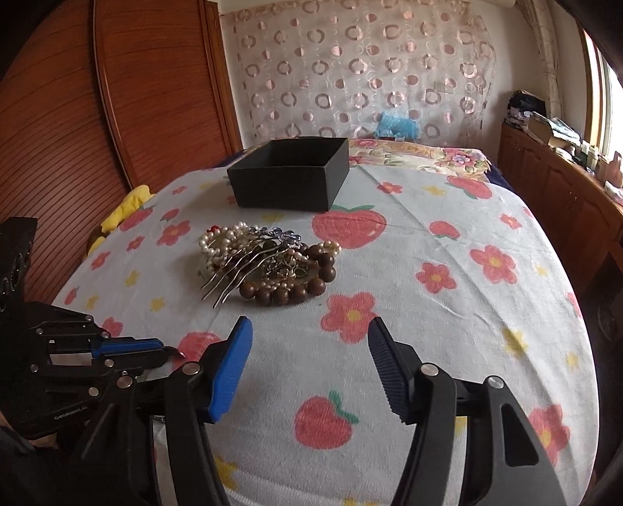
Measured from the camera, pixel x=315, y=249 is 7.8 inches away.
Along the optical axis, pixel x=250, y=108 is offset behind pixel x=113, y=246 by 63.2 inches.
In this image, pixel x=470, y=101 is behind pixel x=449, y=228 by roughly 41.0 inches.
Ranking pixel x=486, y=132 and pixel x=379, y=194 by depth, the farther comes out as pixel x=486, y=132.
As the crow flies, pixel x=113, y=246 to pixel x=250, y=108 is 85.5 inches.
